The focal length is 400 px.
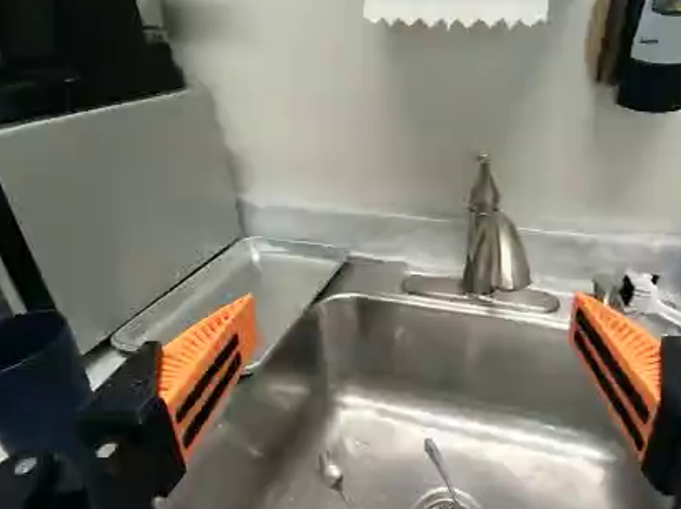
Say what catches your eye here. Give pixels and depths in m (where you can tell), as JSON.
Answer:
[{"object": "slim metal spoons", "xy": [332, 474], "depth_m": 0.638}, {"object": "rectangular stainless-steel sink", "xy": [362, 363], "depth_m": 0.727}, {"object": "dark navy tapered cup", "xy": [17, 383], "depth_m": 0.381}, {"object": "curved brushed-metal faucet", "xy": [495, 247], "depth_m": 0.558}, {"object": "shallow rectangular metal tray", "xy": [242, 291]}]

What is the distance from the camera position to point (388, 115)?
26.33 inches

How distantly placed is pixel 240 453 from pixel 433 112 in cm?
56.2

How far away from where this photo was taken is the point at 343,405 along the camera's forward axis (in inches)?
28.56

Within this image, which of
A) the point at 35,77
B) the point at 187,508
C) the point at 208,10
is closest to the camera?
the point at 187,508

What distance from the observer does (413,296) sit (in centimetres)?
66.0

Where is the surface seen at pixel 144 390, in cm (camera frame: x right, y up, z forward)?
(-5.5, -3.8, 12.9)

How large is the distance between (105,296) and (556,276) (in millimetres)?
688

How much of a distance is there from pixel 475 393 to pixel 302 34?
0.672m

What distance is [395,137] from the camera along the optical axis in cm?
68.3

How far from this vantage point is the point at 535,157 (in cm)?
60.5

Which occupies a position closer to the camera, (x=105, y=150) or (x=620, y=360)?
(x=620, y=360)

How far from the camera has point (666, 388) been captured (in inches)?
4.13

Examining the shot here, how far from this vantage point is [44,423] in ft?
1.350

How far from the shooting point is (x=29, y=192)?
482 mm

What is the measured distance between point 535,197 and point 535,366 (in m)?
0.279

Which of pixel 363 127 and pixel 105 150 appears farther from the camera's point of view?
pixel 363 127

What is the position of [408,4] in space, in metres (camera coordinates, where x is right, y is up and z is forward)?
(0.073, 0.274, 0.404)
